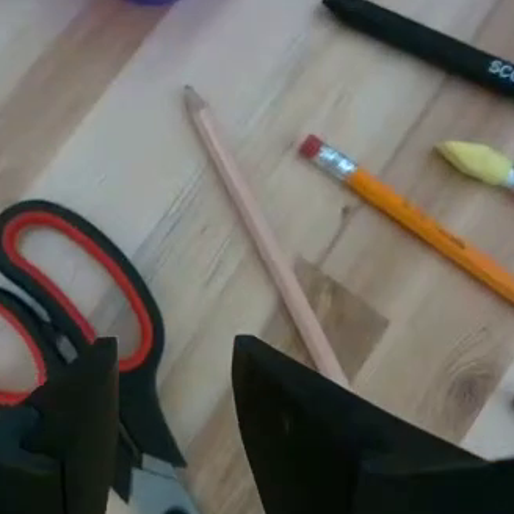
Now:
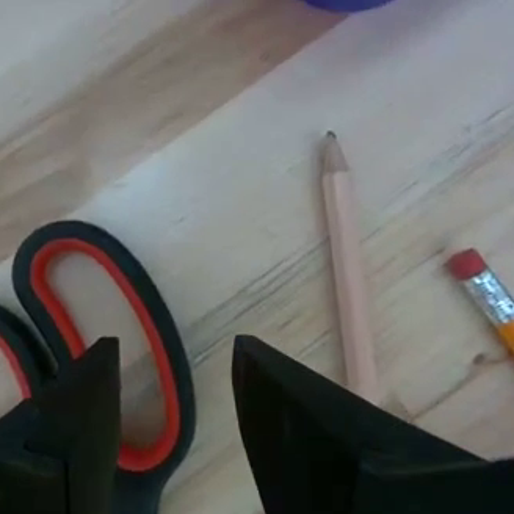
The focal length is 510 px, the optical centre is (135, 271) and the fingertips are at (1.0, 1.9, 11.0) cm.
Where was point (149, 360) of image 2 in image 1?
[117, 290]
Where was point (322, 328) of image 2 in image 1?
[229, 226]
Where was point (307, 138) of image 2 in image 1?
[172, 94]
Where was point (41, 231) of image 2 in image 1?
[2, 216]
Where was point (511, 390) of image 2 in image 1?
[373, 224]
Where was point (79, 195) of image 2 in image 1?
[22, 184]
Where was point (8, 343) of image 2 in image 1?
[6, 308]
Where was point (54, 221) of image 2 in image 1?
[9, 206]
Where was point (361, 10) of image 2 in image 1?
out of view
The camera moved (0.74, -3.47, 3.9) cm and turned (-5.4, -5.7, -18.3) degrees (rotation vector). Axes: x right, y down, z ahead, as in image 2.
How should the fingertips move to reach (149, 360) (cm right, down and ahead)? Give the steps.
In image 1: (117, 290)
Lens distortion: small
Without the rotation = (117, 290) rotated by (5.4, 5.7, 18.3) degrees = (170, 244)
Parallax in y = 244 - 360 = -116 px
Pixels from centre = 244 - 271 = -27 px
Depth = (focal length × move down - pixels from centre × move ahead) / parallax = (510 × (-3.47) - (-27) × 3.9) / (-116) = (-1769.7 - (-105.3)) / (-116) = -1664.4 / (-116) = 14.3 cm
Right of the camera = (x - centre x) × depth / focal length = (149 - 135) × 14.3 / 510 = 0.4 cm
Down from the camera = (y - centre y) × depth / focal length = (360 - 271) × 14.3 / 510 = 2.5 cm
Offset = (right, down, depth) - fingertips = (0.4, 2.5, 14.3) - (1.0, 1.9, 11.0) = (-0.6, 0.6, 3.3) cm
Is that point where the fingertips would close? no
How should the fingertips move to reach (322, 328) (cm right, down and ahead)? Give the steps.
In image 1: (229, 226)
Lens distortion: small
Without the rotation = (229, 226) rotated by (5.4, 5.7, 18.3) degrees = (301, 217)
Parallax in y = 217 - 328 = -111 px
Pixels from centre = 217 - 271 = -54 px
Depth = (focal length × move down - pixels from centre × move ahead) / parallax = (510 × (-3.47) - (-54) × 3.9) / (-111) = (-1769.7 - (-210.6)) / (-111) = -1559.1 / (-111) = 14.0 cm
Right of the camera = (x - centre x) × depth / focal length = (322 - 135) × 14.0 / 510 = 5.1 cm
Down from the camera = (y - centre y) × depth / focal length = (328 - 271) × 14.0 / 510 = 1.6 cm
Offset = (right, down, depth) - fingertips = (5.1, 1.6, 14.0) - (1.0, 1.9, 11.0) = (4.1, -0.3, 3.0) cm
Is that point where the fingertips would close? no
